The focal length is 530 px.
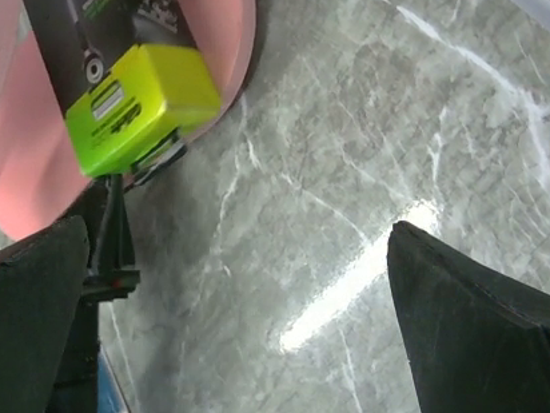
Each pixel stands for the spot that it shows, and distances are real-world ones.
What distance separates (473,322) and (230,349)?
338mm

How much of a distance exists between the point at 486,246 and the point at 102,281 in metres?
0.249

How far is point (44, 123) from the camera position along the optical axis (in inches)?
18.70

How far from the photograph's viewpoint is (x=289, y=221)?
367 mm

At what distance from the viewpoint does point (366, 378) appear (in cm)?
34.8

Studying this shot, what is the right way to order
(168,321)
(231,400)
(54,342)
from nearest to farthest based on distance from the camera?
(54,342)
(231,400)
(168,321)

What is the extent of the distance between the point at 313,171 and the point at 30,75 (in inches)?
12.06

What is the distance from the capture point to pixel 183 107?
31.6 centimetres

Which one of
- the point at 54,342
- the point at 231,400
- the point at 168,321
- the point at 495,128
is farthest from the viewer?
the point at 168,321

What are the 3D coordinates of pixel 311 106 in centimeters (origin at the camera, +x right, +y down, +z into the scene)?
(2.4, -6.7, 34.6)

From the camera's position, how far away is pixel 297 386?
0.381m

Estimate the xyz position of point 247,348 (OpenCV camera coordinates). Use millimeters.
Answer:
(-21, 106, 403)

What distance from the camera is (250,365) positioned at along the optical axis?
40.3 centimetres

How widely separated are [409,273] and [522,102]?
0.185 metres

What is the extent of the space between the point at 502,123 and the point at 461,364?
213 millimetres

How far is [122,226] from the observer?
1.287 ft

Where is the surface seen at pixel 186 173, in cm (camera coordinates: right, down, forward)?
(-7.1, -2.7, 41.8)

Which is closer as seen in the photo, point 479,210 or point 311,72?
point 479,210

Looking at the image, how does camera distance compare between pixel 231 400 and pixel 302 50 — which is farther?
pixel 231 400

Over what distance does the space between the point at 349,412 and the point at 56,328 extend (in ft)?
0.893

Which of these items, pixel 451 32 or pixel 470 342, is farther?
pixel 451 32

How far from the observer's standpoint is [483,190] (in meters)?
0.291

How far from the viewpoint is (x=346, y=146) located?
33.5 centimetres
